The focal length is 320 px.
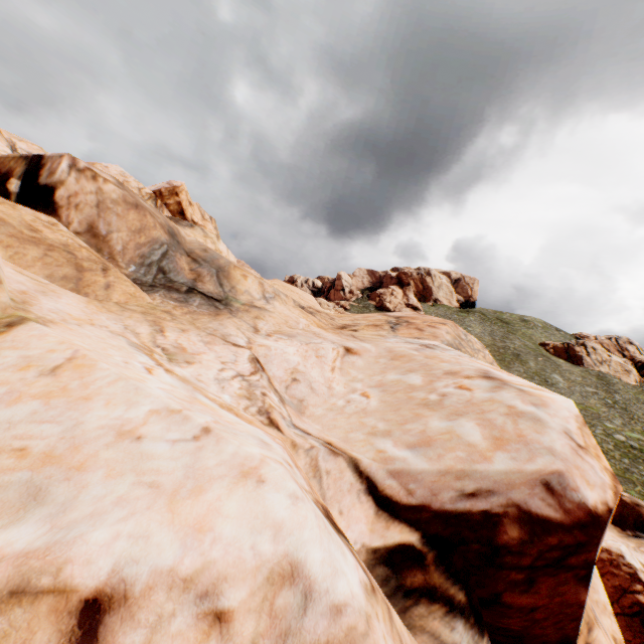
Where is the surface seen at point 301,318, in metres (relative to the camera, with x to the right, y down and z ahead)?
(-0.90, -0.15, 14.08)

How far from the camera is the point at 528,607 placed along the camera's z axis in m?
5.45

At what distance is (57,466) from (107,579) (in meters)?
1.27

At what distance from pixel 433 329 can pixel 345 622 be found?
13335mm

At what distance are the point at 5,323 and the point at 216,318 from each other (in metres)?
5.24

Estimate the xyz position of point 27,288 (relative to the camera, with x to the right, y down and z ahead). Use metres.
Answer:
(-5.91, -0.68, 6.47)

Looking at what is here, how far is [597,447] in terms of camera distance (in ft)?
21.5

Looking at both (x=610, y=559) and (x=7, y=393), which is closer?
(x=7, y=393)

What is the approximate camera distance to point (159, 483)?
289cm

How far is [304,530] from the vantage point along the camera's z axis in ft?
9.74

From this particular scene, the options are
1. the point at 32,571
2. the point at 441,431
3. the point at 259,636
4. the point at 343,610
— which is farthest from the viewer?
the point at 441,431

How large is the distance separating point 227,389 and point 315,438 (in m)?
1.97

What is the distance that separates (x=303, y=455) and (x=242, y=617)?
10.1 feet

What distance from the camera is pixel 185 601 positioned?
7.68 ft

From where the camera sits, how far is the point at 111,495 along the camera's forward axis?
2736 mm

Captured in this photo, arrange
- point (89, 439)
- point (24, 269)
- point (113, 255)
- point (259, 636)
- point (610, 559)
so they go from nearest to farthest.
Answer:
point (259, 636) → point (89, 439) → point (24, 269) → point (113, 255) → point (610, 559)

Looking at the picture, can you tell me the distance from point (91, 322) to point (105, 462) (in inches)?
176

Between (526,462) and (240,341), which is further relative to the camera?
(240,341)

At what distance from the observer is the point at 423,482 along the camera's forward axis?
5777 mm

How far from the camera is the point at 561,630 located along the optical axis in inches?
218

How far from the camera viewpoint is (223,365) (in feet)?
24.0

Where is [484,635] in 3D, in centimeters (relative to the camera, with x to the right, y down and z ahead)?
(254, 490, 503)

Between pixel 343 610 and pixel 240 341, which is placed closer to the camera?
pixel 343 610
